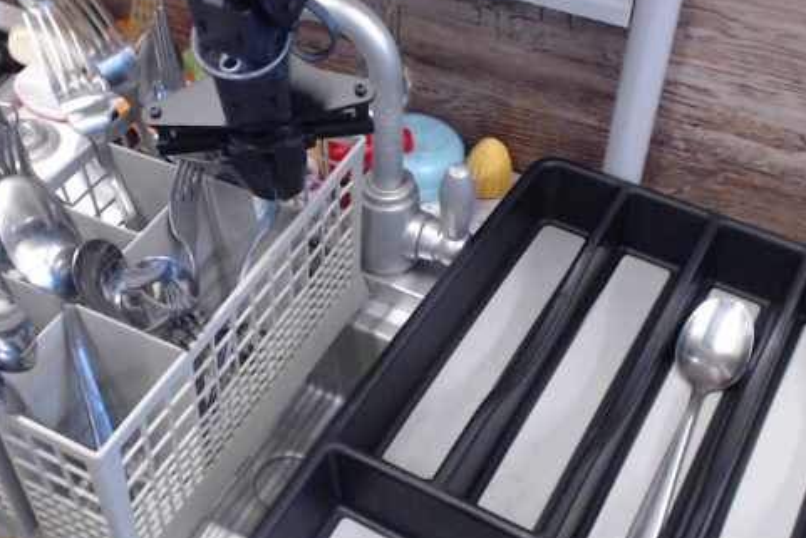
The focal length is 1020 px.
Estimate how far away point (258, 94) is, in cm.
43.0
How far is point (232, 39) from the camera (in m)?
0.397
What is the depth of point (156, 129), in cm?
46.2
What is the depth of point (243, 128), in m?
0.449
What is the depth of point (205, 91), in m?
0.455
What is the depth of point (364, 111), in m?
0.464
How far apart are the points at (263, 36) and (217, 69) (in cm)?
2.3
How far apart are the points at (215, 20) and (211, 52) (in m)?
0.020
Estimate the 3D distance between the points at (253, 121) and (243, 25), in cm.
6.8
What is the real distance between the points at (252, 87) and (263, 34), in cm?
3.3
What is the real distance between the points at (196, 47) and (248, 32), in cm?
3.2
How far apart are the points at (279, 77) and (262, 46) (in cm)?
2.4
